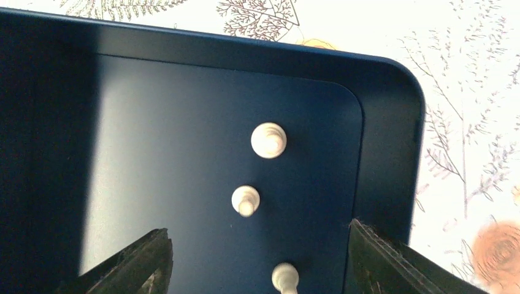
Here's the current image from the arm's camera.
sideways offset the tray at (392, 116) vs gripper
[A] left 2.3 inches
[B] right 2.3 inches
B
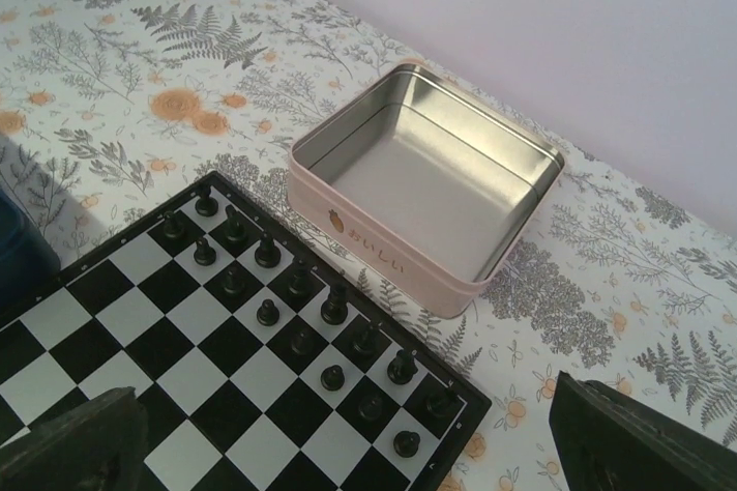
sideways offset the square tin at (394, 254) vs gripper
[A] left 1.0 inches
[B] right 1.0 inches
B
